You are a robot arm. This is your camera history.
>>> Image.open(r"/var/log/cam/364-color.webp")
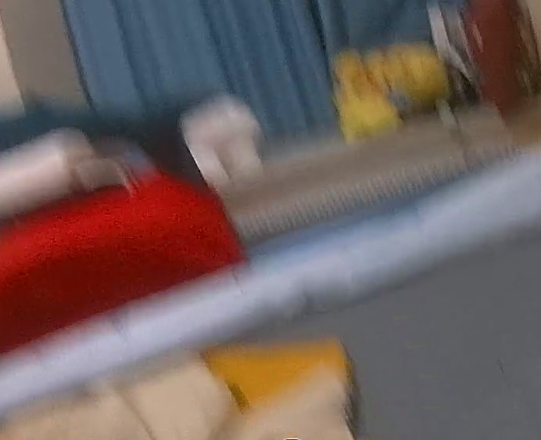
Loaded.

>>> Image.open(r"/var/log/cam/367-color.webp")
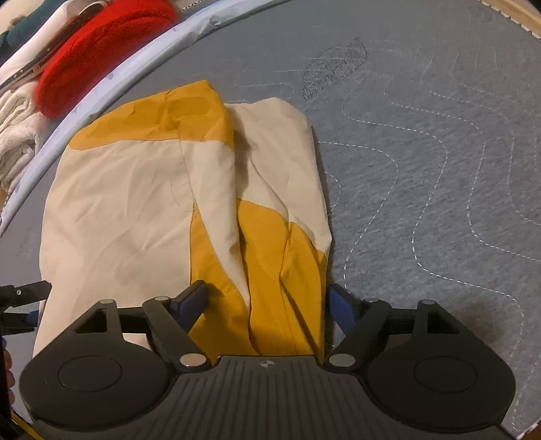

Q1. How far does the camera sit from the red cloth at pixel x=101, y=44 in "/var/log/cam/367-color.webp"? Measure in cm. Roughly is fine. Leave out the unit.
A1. 48

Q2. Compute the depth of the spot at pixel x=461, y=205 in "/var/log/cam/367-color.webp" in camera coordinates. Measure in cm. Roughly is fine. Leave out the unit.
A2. 14

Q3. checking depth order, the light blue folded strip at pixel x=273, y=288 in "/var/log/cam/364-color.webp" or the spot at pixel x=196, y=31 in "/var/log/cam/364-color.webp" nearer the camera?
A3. light blue folded strip at pixel x=273, y=288 in "/var/log/cam/364-color.webp"

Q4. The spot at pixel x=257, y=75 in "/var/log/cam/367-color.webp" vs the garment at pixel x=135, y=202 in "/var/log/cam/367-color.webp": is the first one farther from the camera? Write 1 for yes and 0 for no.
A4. 1

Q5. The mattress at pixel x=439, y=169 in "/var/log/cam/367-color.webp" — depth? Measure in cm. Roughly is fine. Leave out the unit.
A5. 16

